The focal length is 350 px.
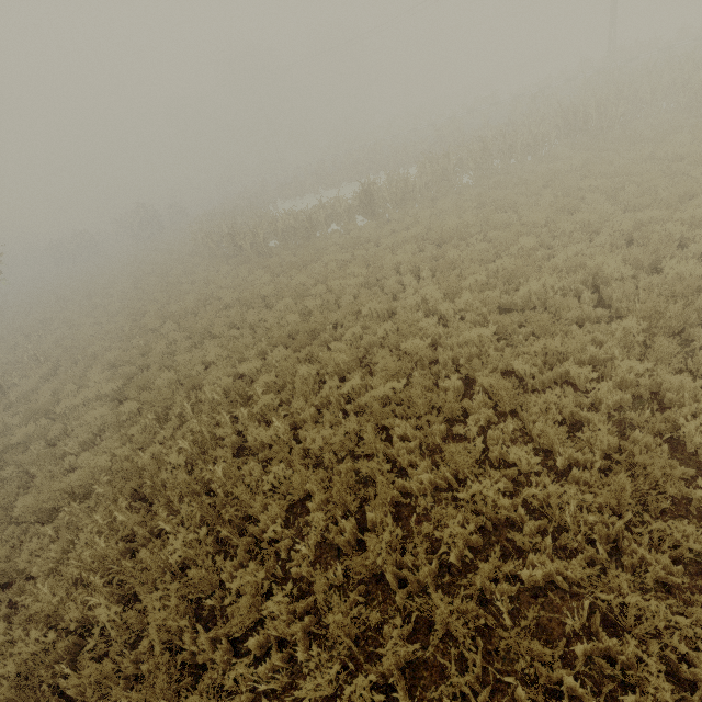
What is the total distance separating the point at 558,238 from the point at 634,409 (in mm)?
6496

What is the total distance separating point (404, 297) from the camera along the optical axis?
9953 mm

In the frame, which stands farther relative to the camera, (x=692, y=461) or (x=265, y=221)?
(x=265, y=221)

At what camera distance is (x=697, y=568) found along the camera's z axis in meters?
3.72

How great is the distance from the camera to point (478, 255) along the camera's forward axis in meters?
10.8

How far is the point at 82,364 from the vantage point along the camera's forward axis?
13586mm

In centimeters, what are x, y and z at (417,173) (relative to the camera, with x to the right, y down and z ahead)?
(353, -942, 1867)

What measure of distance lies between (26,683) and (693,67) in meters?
29.2

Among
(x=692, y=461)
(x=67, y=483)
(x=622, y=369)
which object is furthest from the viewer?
(x=67, y=483)

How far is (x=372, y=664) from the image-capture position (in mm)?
3764

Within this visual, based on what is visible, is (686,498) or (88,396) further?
(88,396)

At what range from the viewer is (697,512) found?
13.4 feet

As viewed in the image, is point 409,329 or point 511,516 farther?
point 409,329

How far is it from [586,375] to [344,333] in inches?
221

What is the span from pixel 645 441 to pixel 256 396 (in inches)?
263

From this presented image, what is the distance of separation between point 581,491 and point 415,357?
11.7ft

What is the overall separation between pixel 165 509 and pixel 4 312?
112ft

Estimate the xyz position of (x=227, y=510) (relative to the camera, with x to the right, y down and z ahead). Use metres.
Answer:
(-1.96, 2.53, 5.57)

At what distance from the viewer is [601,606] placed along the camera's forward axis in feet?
11.5

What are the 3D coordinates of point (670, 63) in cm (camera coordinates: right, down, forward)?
(1789, -1611, 1964)

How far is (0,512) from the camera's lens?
24.7 feet

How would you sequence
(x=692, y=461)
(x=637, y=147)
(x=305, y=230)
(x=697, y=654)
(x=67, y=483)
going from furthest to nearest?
(x=305, y=230) → (x=637, y=147) → (x=67, y=483) → (x=692, y=461) → (x=697, y=654)
